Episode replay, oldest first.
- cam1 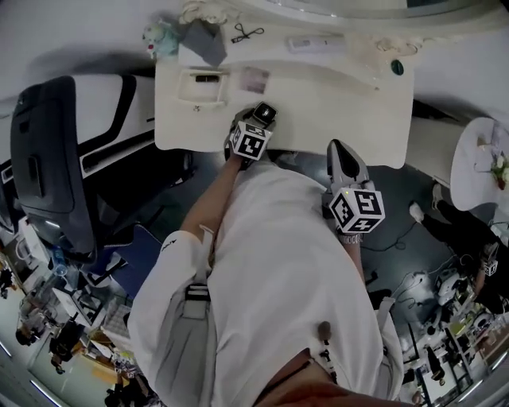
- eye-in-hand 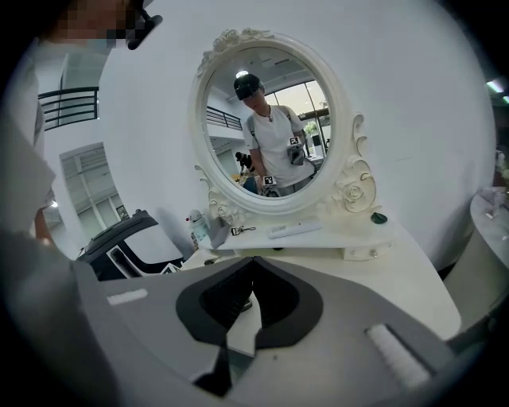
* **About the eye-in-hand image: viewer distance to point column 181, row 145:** 18.7 inches.
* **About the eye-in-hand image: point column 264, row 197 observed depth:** 18.9 inches.
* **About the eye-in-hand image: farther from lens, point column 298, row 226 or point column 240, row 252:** Point column 240, row 252.
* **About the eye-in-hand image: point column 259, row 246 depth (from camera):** 15.5 inches.
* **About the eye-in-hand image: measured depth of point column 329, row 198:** 14.3 inches.
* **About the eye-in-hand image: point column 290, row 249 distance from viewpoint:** 17.4 inches.
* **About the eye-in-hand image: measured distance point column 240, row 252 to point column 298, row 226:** 10.5 inches.
